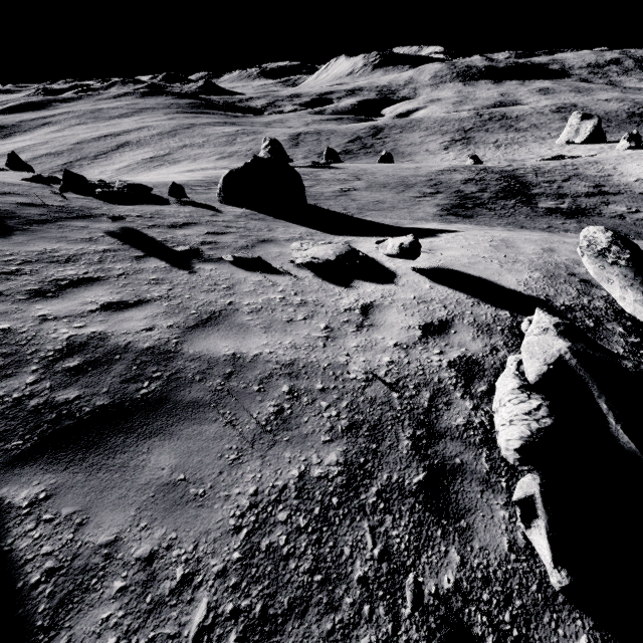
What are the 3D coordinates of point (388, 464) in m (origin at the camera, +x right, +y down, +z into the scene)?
(0.55, 1.19, 2.67)

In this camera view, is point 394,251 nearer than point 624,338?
No

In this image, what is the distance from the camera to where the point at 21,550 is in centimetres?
198

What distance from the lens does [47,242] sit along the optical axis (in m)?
5.78

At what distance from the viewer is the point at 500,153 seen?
172 feet

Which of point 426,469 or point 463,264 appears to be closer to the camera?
point 426,469

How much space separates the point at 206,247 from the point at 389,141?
2810 inches

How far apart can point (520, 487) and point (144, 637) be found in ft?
8.11

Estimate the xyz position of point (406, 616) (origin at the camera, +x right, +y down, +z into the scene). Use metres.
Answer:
(0.50, 1.74, 1.90)

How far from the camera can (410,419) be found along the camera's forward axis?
9.98ft

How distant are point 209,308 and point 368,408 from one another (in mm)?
2553

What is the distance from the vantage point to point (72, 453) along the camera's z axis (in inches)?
98.1

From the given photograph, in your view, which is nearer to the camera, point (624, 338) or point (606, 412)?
point (606, 412)

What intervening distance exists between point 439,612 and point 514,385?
1668 millimetres

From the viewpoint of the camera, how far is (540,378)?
2756mm

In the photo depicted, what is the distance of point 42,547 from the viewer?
2.00 m

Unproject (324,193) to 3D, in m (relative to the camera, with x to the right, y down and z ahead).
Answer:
(0.13, -6.56, 16.47)

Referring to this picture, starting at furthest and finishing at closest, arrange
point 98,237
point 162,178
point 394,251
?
point 162,178 → point 98,237 → point 394,251

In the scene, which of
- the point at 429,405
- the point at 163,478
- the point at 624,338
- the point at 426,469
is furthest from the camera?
the point at 624,338

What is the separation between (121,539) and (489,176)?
2707cm

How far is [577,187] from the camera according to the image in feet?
68.1

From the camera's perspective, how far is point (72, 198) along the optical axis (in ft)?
28.6

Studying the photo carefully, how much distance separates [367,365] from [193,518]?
2.17m
